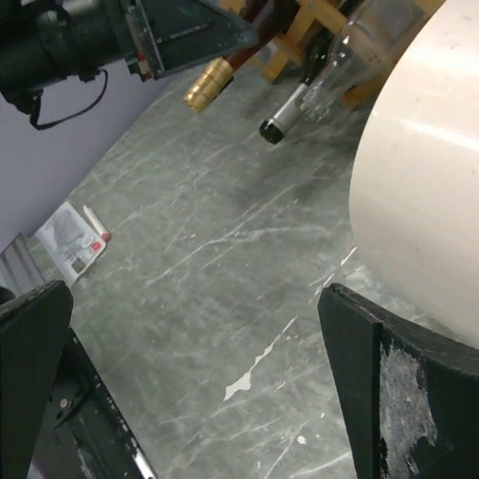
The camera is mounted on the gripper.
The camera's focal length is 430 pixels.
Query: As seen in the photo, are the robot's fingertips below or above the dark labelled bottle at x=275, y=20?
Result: In the photo, the robot's fingertips are below the dark labelled bottle at x=275, y=20.
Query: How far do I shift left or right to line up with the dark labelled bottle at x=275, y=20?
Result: I'd say 3 in to the right.
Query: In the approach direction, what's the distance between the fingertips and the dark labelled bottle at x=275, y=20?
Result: Around 16 in forward.
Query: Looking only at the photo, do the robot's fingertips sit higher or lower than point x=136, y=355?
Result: The robot's fingertips are higher in the photo.
